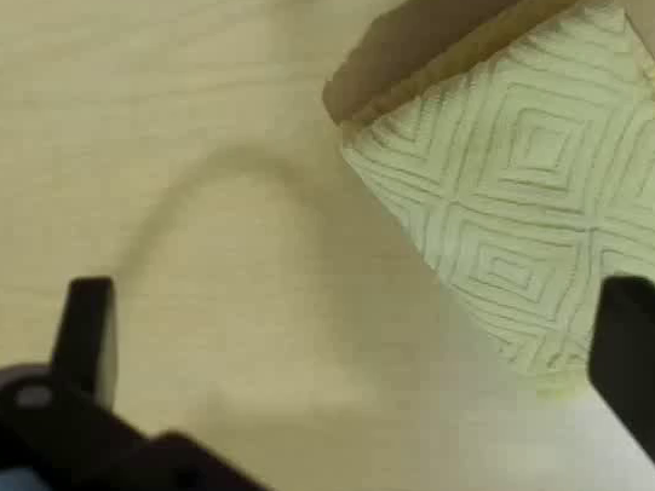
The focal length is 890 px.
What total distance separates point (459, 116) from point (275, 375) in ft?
0.758

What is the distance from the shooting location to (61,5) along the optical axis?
0.534 m

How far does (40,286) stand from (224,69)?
0.692 ft

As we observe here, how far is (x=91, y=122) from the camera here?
0.562m

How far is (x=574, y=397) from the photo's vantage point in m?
0.564

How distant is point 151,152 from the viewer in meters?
0.566

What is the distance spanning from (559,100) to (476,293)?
0.125 meters

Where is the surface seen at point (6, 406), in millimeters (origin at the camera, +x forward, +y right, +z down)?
(109, -41, 21)

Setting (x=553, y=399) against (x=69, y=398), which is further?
(x=553, y=399)

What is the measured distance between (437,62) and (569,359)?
191 mm

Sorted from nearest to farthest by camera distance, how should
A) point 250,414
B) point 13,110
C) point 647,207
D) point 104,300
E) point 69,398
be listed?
point 69,398 < point 104,300 < point 647,207 < point 13,110 < point 250,414

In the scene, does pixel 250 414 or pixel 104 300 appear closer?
pixel 104 300

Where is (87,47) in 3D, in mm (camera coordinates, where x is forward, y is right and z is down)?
(542, -151, -125)

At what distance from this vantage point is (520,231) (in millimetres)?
519

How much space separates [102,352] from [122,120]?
45.1 centimetres

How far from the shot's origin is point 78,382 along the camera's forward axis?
0.399ft

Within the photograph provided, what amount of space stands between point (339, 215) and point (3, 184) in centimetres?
23.1

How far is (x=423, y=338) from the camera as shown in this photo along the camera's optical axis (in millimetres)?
597

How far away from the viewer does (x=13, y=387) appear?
0.366 feet

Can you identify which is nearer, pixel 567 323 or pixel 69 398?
pixel 69 398

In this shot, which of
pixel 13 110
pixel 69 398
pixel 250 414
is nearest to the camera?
pixel 69 398

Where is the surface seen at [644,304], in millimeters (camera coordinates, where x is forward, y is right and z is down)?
(155, 51, 9)

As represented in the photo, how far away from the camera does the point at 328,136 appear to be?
55.0 centimetres
